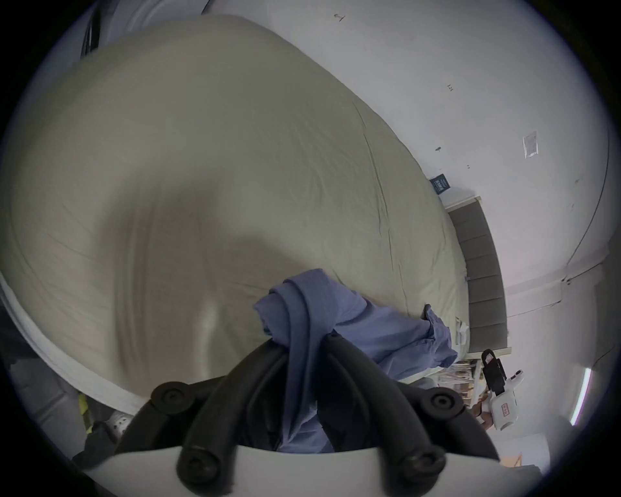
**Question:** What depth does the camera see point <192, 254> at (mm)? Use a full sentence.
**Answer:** In this image, the depth of point <192, 254> is roughly 141 millimetres.

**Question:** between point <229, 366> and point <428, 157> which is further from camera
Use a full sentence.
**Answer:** Between point <229, 366> and point <428, 157>, the more distant from the lens is point <428, 157>.

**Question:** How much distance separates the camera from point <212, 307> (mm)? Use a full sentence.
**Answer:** Along the camera's viewing axis, point <212, 307> is 140 millimetres out.

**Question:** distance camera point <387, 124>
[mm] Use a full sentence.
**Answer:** The depth at point <387, 124> is 861 millimetres.

